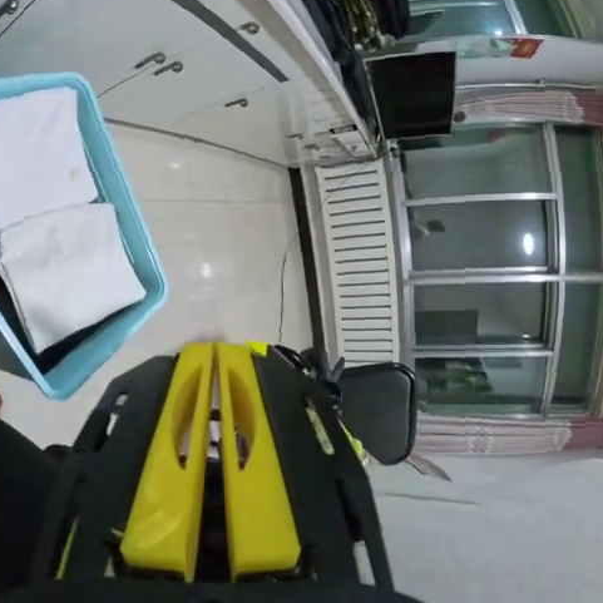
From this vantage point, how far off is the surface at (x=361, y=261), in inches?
Approximately 123.0 inches.

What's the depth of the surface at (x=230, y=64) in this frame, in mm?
The camera is 1082 millimeters from the surface at (x=230, y=64).

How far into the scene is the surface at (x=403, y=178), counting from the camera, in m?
That's 3.059 meters.

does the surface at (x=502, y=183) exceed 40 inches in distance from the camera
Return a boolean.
True

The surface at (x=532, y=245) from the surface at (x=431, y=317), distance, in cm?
My estimate is 114.8 centimeters.

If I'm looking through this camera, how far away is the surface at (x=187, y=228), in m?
Somewhere near 1.808 meters.

